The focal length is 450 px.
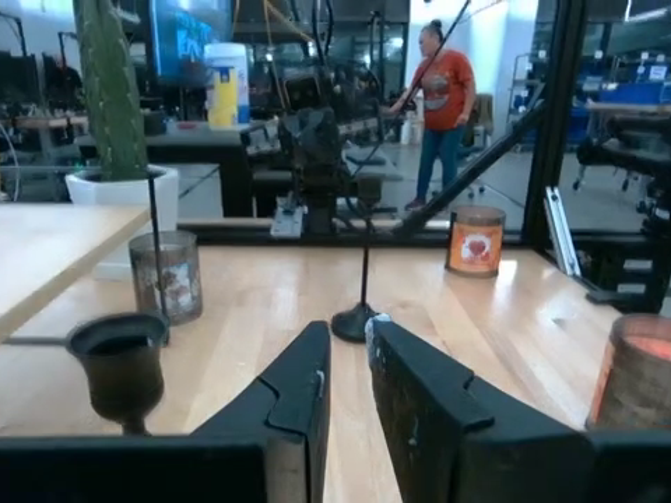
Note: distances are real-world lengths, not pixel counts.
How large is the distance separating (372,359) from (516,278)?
23.97 inches

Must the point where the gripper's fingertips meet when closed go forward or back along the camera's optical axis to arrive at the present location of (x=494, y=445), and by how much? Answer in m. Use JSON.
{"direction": "back", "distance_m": 0.058}

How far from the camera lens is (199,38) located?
122.6 cm

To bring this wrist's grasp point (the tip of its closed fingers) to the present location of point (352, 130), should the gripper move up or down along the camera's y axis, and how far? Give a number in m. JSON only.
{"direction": "up", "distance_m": 0.174}

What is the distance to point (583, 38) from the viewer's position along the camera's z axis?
2.312 ft

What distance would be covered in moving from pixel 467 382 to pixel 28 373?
452mm

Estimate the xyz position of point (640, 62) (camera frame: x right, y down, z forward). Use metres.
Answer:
(2.833, -1.764, 4.399)

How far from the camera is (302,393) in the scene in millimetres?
69

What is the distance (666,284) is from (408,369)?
92.6 centimetres

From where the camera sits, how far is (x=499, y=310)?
563mm

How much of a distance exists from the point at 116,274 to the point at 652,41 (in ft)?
17.412

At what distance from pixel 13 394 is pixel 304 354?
40.5 centimetres

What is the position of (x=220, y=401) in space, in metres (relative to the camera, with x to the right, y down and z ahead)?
(-0.098, 0.127, 0.375)

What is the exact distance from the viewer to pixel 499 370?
43.6 centimetres

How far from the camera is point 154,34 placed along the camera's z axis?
3.227ft

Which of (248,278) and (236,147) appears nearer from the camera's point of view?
(248,278)

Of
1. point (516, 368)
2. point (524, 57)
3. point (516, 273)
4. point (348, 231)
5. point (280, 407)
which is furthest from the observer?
point (524, 57)

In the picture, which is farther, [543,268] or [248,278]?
[543,268]

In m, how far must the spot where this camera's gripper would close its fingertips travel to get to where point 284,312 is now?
0.434

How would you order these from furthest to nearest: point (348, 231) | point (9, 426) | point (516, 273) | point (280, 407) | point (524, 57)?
point (524, 57) → point (348, 231) → point (516, 273) → point (9, 426) → point (280, 407)

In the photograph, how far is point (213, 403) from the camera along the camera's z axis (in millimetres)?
372

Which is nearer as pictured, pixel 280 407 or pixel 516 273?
pixel 280 407

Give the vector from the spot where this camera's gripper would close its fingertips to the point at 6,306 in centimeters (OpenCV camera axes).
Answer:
(-16.3, 0.7, 9.8)

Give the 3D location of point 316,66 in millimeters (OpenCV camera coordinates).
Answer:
(-26, -242, 592)

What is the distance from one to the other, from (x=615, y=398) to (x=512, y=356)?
13.5 cm

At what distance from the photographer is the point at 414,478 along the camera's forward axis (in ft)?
0.252

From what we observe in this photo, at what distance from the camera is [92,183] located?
0.540m
